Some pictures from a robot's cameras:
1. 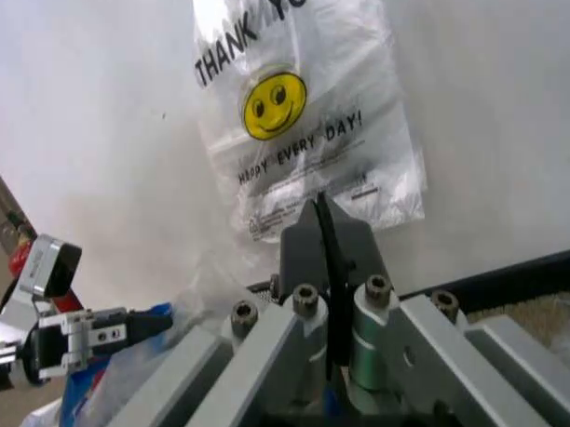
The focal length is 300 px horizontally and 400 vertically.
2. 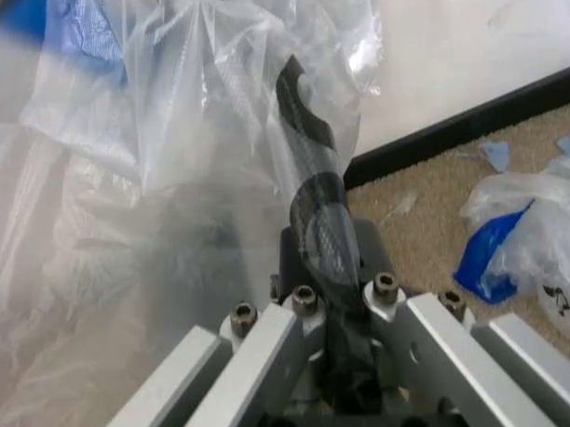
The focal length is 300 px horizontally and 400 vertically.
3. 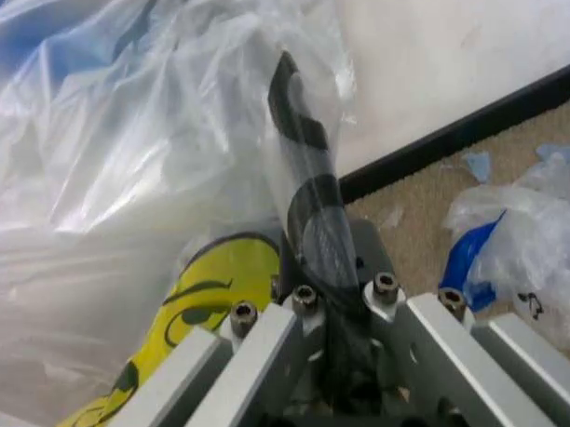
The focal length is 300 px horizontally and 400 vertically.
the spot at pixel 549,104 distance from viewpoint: 48.6 centimetres
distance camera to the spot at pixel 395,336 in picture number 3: 8.7 centimetres
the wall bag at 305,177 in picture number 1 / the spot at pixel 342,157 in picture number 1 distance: 5.7 centimetres
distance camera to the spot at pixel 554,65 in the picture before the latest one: 44.8 centimetres
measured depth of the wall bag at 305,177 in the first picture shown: 43.8 centimetres
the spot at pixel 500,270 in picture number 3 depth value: 34.1 centimetres
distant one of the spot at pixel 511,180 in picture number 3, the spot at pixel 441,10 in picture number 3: the spot at pixel 511,180 in picture number 3
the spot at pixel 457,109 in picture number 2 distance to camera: 48.0 centimetres
